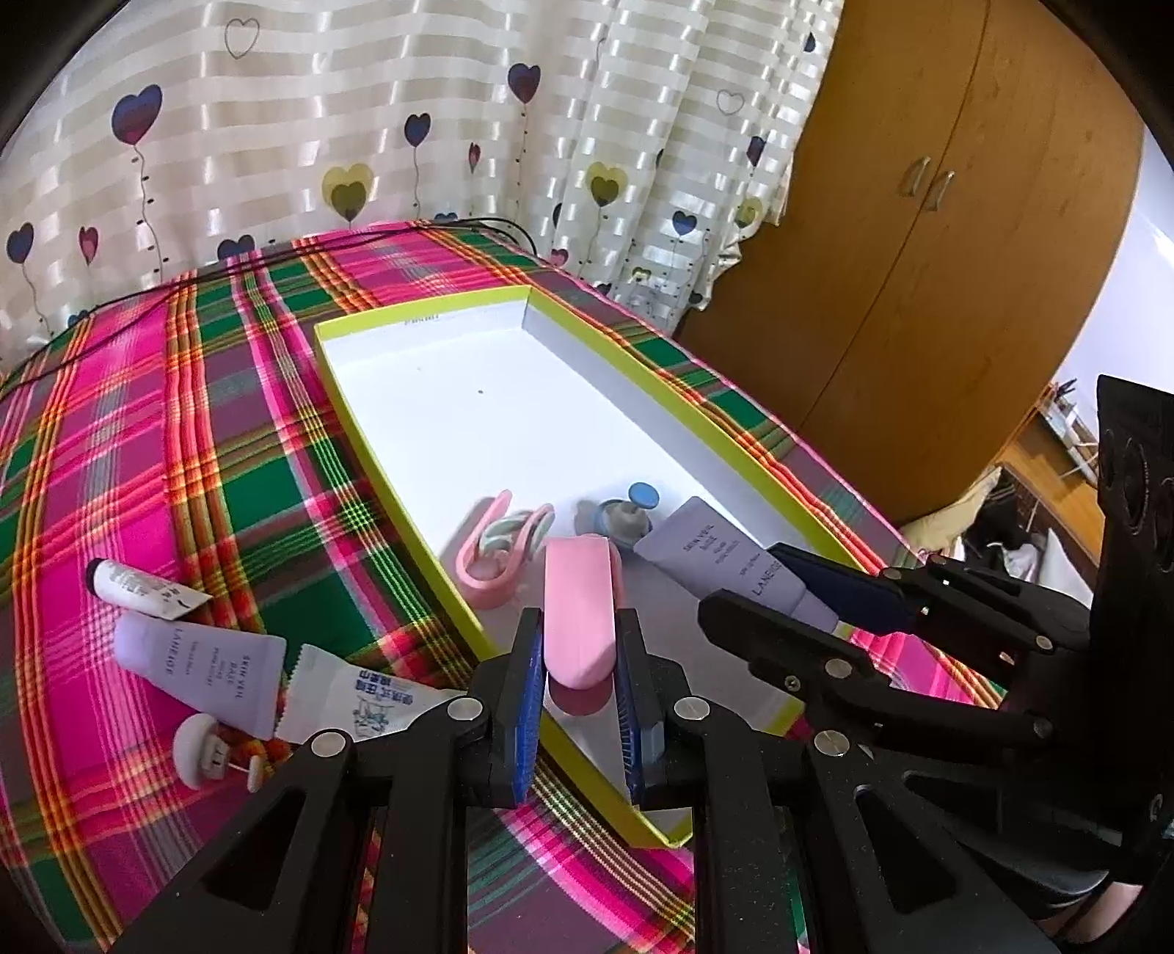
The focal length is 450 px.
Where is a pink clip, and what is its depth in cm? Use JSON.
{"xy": [585, 584], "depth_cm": 11.8}
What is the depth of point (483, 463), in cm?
21.0
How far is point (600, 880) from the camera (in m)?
0.109
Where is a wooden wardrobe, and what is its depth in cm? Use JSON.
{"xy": [931, 273], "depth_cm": 59.9}
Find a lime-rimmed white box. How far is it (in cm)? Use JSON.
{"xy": [462, 398], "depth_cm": 23.7}
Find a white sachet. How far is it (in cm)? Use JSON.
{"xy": [332, 693], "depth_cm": 12.2}
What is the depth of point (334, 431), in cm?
20.4
